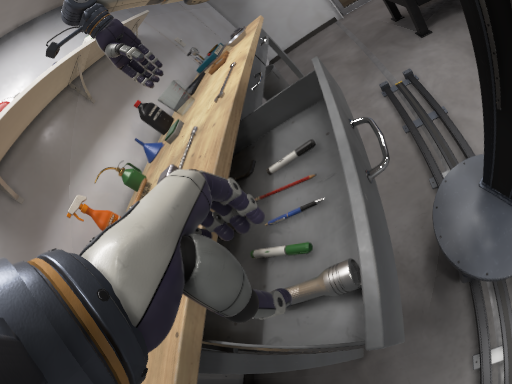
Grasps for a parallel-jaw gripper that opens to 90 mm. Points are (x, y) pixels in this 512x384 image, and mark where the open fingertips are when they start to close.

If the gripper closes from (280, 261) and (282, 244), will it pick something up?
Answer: Yes

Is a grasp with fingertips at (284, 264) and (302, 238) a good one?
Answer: Yes

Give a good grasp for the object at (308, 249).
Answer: [[279, 262], [282, 243]]

